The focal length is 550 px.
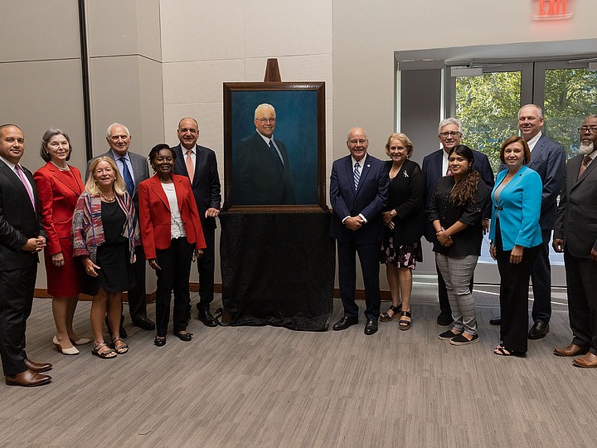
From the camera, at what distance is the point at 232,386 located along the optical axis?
3.61m

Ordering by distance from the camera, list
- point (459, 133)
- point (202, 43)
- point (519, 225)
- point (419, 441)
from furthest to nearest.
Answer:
point (202, 43) > point (459, 133) > point (519, 225) > point (419, 441)

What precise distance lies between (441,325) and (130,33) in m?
4.09

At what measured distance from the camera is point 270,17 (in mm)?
5735

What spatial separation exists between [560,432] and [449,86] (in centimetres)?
424

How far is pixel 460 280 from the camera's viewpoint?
4.27m

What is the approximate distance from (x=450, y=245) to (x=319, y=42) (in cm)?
261

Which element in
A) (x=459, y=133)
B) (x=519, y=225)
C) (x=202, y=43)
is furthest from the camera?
(x=202, y=43)

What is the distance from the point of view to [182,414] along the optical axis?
3.21 meters

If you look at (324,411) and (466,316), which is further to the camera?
(466,316)

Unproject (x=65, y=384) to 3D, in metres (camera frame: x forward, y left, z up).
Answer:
(3.68, 1.54, -1.07)

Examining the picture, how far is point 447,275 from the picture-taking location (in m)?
4.39

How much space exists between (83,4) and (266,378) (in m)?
4.16

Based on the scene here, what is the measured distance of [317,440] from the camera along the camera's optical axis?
288 cm

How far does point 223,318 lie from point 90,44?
3.09m

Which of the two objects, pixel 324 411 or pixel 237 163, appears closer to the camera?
pixel 324 411

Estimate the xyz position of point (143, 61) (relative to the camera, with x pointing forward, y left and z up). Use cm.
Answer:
(559, 156, 164)

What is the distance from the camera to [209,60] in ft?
19.4

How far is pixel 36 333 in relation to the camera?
480cm

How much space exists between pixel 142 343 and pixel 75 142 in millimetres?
2399

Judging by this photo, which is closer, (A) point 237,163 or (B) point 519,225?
(B) point 519,225

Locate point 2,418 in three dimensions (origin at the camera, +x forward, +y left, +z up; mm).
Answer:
(3206, 1710, -1125)

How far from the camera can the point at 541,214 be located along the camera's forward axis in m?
4.38
